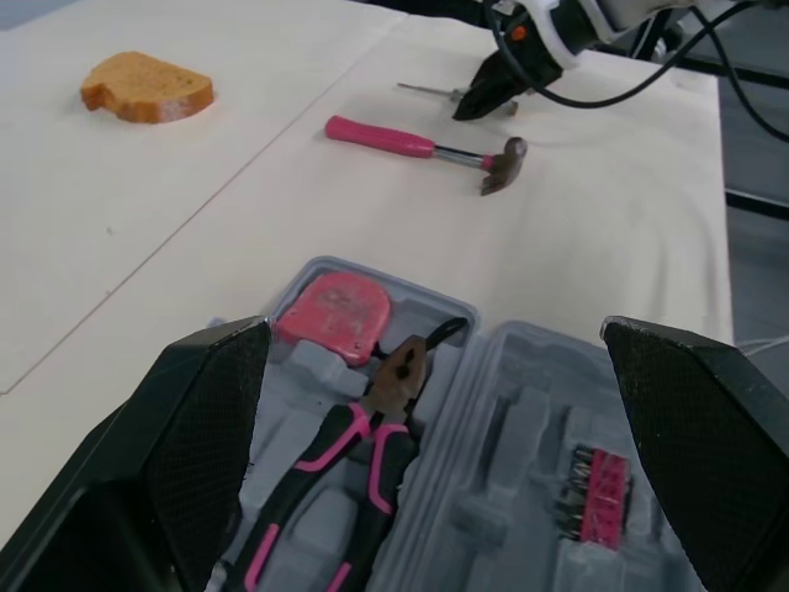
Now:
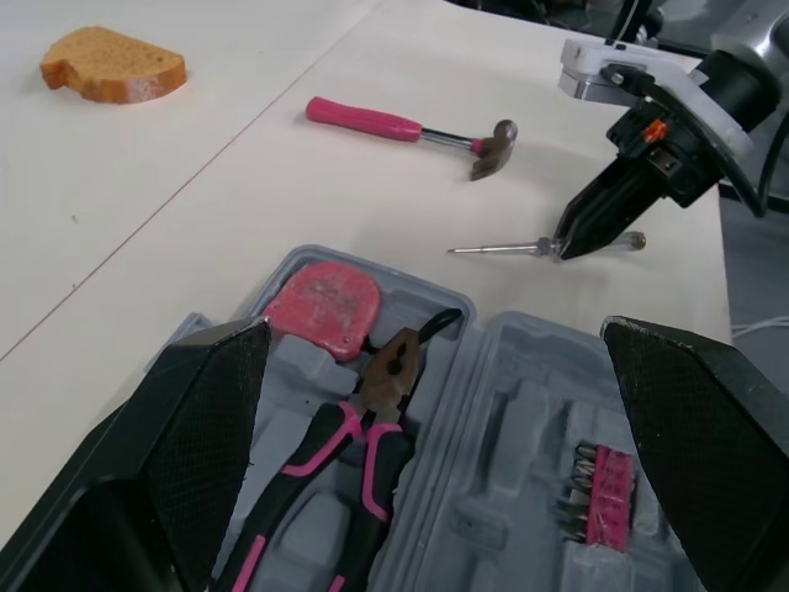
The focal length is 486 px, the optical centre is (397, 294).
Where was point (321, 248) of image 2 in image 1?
[335, 259]
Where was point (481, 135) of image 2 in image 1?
[492, 151]
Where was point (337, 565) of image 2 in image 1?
[344, 553]
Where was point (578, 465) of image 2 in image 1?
[575, 467]
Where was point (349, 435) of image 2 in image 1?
[358, 435]
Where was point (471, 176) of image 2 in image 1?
[481, 191]
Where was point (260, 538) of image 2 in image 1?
[274, 526]
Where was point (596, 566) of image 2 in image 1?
[588, 563]
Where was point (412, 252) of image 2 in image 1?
[422, 263]
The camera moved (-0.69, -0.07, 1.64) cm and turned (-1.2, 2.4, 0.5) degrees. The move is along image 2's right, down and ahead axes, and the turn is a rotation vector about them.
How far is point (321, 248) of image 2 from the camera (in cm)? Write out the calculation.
Same point in image 1: (335, 259)
Lens distortion: small
Corrected for the turn = (335, 259) rotated by (1.2, -2.4, -0.5) degrees = (314, 249)
Parallax in x = 314 - 321 = -7 px, too small to triangulate
Depth ≈ 29.7 cm
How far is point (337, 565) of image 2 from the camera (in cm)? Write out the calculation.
Same point in image 1: (344, 553)
Lens distortion: small
Corrected for the turn = (344, 553) rotated by (1.2, -2.4, -0.5) degrees = (326, 542)
Parallax in y = 542 - 565 = -23 px
Pixels from centre = 542 - 294 = 248 px
Depth = (focal length × move down - pixels from centre × move ahead) / parallax = (486 × (-0.07) - 248 × 1.64) / (-23) = (-34.02 - 406.72) / (-23) = -440.74 / (-23) = 19.2 cm
